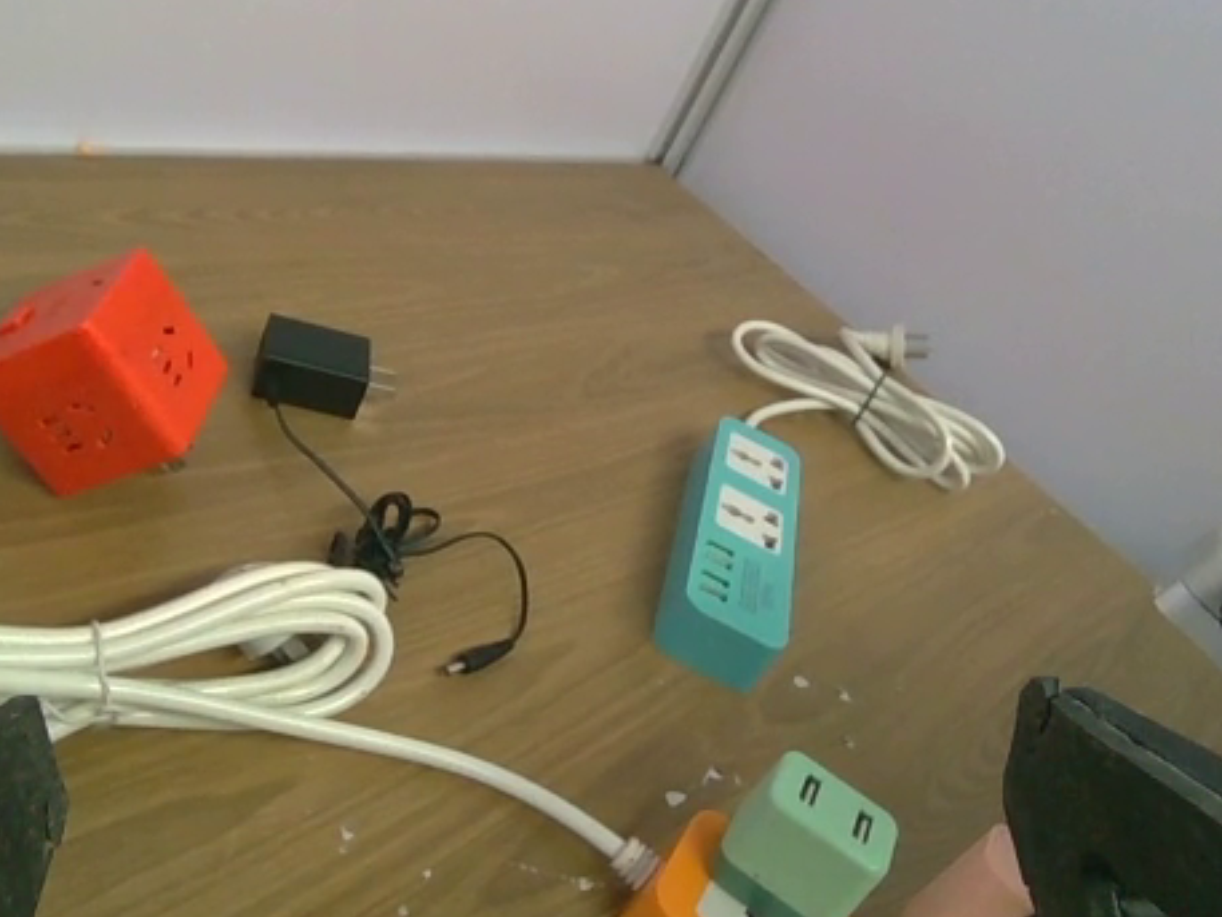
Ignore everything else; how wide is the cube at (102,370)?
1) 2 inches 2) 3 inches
2
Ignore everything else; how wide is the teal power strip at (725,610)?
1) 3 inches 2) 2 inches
2
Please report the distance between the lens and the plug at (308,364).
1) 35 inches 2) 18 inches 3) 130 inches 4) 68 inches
2
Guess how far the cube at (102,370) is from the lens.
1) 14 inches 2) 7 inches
1
